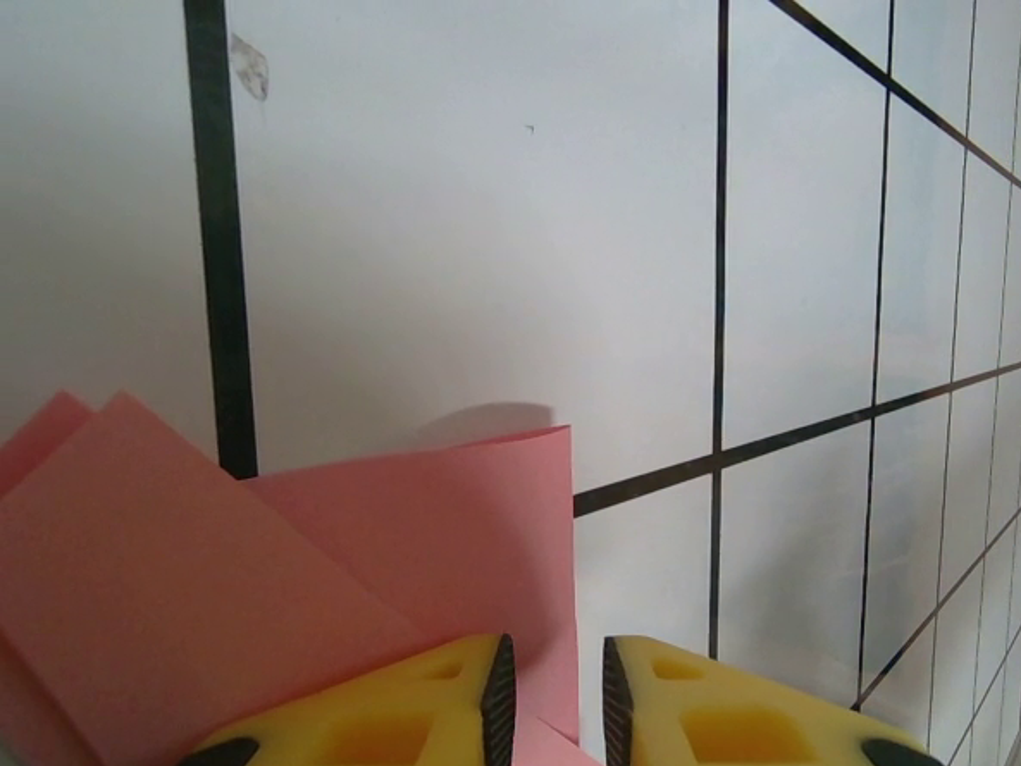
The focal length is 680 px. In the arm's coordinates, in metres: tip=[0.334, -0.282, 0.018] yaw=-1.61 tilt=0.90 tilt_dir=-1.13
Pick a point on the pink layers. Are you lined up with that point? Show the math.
Pink layers: at (259, 568)
Going straight down, the gripper lands at: (509, 645)
Offset right in the image ≈ -0.036 m
Offset up in the image ≈ 0.021 m
Image right, in the arm's axes = (cos(yaw), sin(yaw)) = (cos(-1.61), sin(-1.61)) = (-0.039, -0.999)
Image up, in the arm's axes = (-sin(yaw), cos(yaw)) = (0.999, -0.039)
Move = offset right * image right + offset up * image up = -0.036 * (-0.039, -0.999) + 0.021 * (0.999, -0.039) = (0.022, 0.035) m
New position = tip + move = (0.334, -0.282) + (0.022, 0.035) = (0.356, -0.247) m
Length of the move = sqrt(0.022^2 + 0.035^2) = 0.041 m
Lined up (within 0.02 m)? 0.041 >= 0.02, so no
